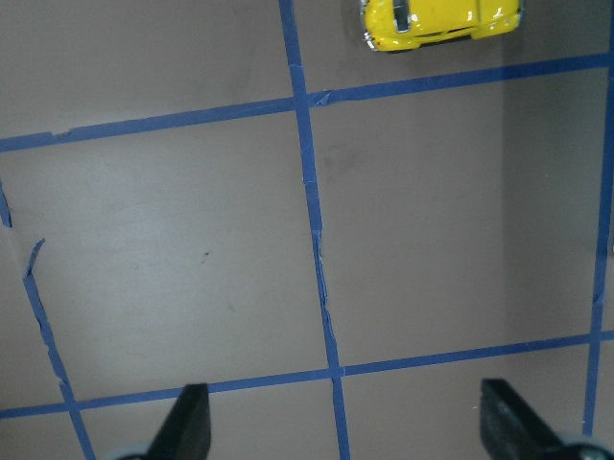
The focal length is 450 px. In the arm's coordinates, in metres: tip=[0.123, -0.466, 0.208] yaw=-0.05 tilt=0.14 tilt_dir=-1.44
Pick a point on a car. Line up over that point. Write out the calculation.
Car: at (397, 26)
Going straight down, the gripper lands at: (318, 240)
Gap right in the image ≈ 0.053 m
Gap up in the image ≈ 0.156 m
Image right, in the arm's axes = (cos(yaw), sin(yaw)) = (cos(-0.05), sin(-0.05)) = (0.999, -0.050)
Image up, in the arm's axes = (-sin(yaw), cos(yaw)) = (0.050, 0.999)
Move = gap right × image right + gap up × image up = 0.053 × (0.999, -0.050) + 0.156 × (0.050, 0.999) = (0.061, 0.153) m
Goal = tip + move = (0.123, -0.466) + (0.061, 0.153) = (0.184, -0.313) m
Distance to move = √(0.061² + 0.153²) = 0.165 m
Lined up already (within 0.02 m)? 0.165 ≥ 0.02, so no
